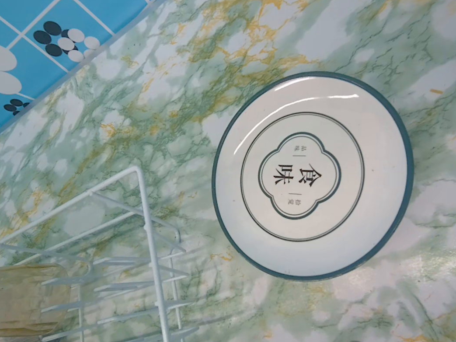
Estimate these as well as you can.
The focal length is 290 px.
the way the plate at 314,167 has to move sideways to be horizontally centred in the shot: left.
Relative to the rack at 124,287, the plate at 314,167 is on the right in the image.
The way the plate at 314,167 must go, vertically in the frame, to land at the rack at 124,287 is down.
